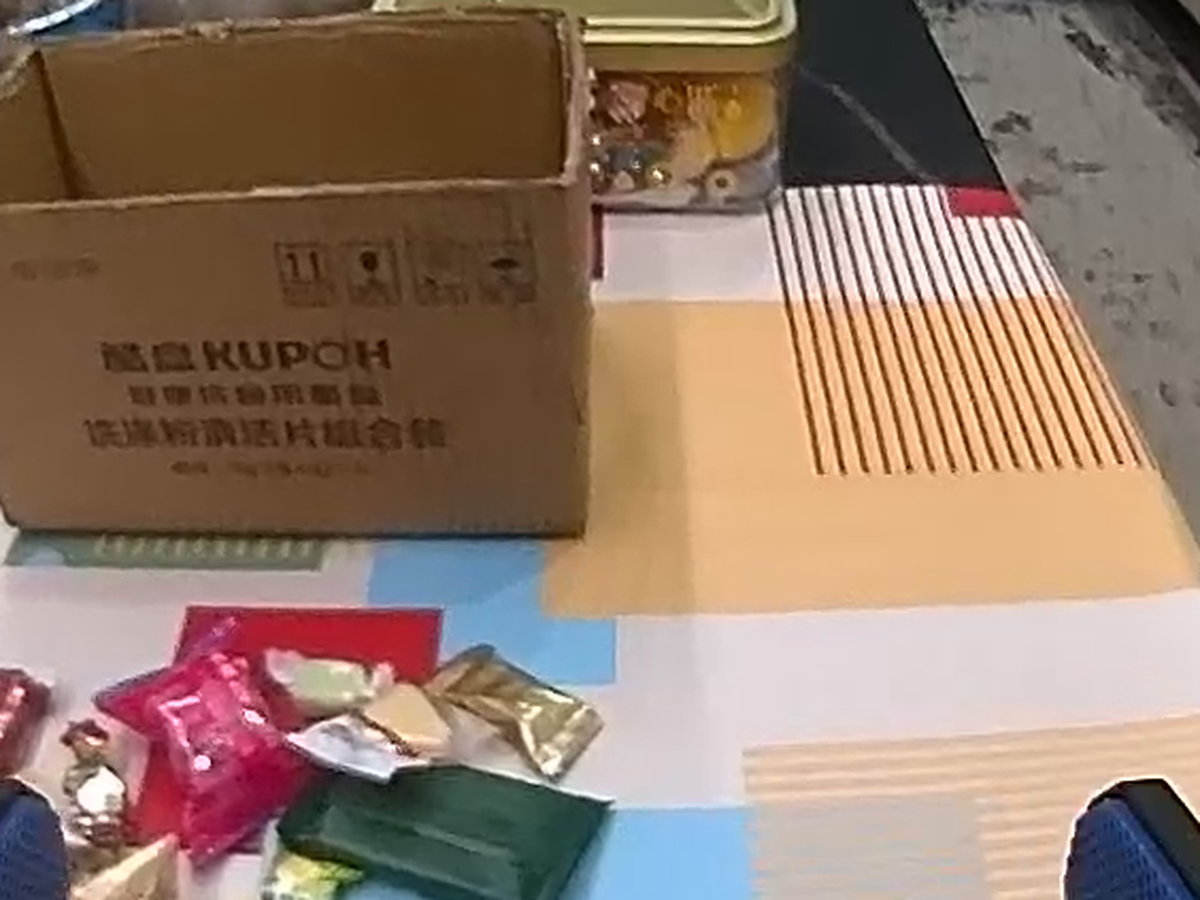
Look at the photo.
**Question:** Give the true size of the green packet seen at column 471, row 839 along its longest axis. In cm, please.
**Answer:** 8.4 centimetres

